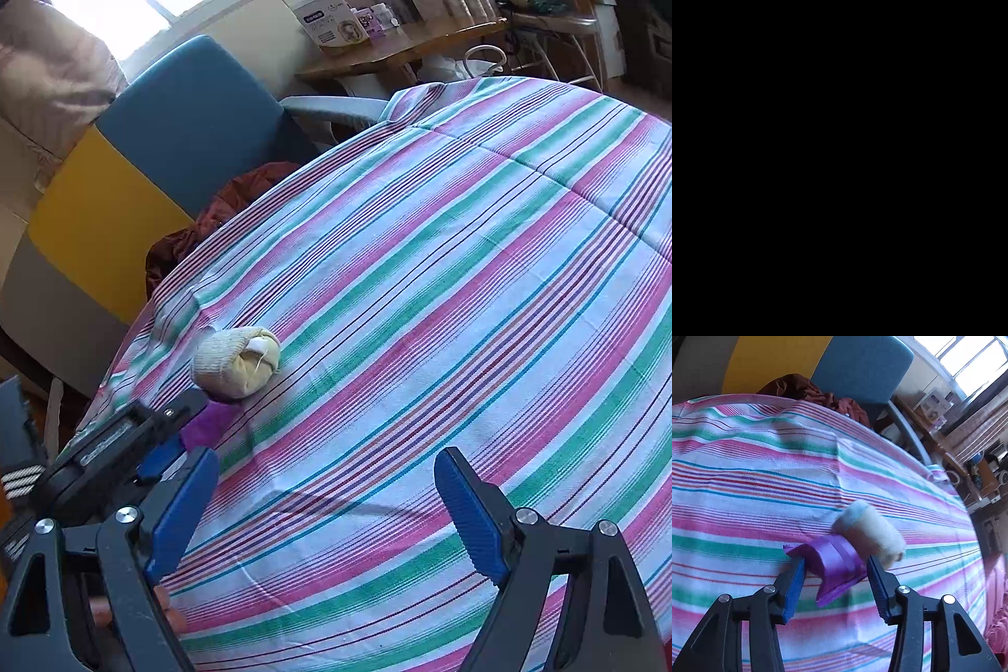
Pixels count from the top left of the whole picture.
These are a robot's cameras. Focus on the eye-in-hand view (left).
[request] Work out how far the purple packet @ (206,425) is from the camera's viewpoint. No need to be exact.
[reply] Around 0.23 meters.
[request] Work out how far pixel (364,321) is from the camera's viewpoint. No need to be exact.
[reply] Around 0.23 meters.
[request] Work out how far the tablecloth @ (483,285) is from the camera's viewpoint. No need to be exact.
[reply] Around 0.19 meters.
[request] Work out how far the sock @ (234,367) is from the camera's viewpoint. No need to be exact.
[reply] Around 0.22 meters.
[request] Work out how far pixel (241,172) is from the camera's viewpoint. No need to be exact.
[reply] Around 0.72 meters.
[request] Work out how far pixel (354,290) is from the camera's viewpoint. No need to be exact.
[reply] Around 0.25 meters.
